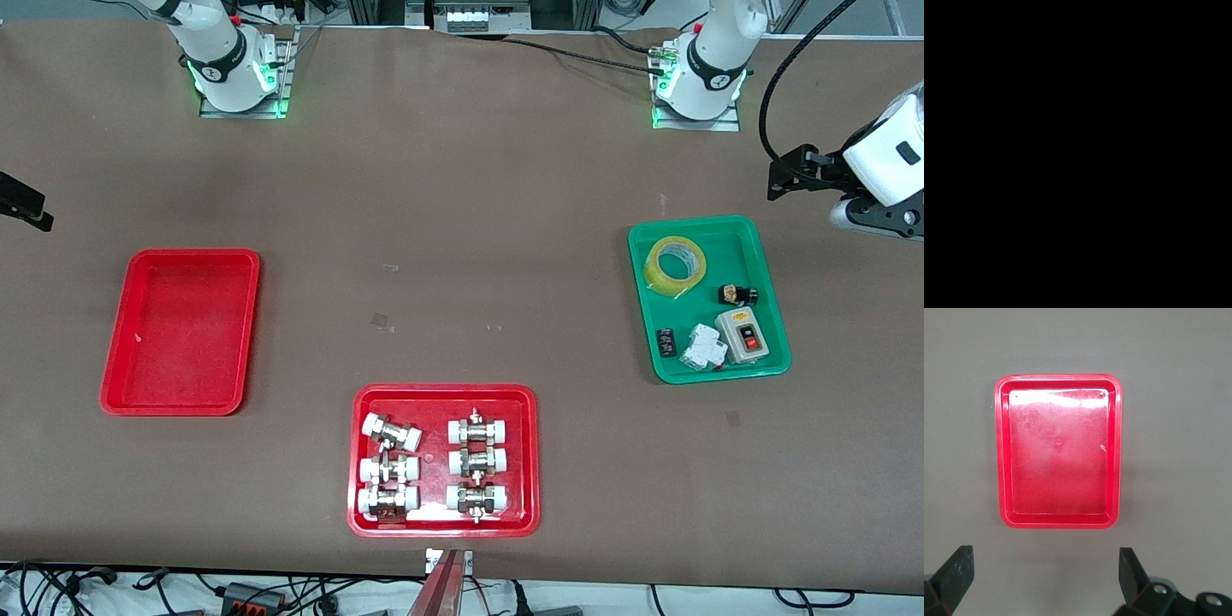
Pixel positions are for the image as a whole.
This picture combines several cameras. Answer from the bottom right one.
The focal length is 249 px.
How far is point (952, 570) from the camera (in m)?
0.12
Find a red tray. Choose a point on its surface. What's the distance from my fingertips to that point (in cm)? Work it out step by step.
Where the fingertips would meet: pixel (1049, 553), depth ≈ 16.4 cm
Red tray: pixel (1058, 452), depth ≈ 55.7 cm
Forward = object depth - fingertip depth = 55.7 - 16.4 = 39.3 cm
Right of the fingertips ≈ -0.4 cm
Down from the fingertips ≈ -8.3 cm
Total distance = √(forward² + right² + down²) = √(39.3² + (-0.4)² + (-8.3)²) = 40.2 cm
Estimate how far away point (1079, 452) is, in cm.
55.5
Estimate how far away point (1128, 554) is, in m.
0.14
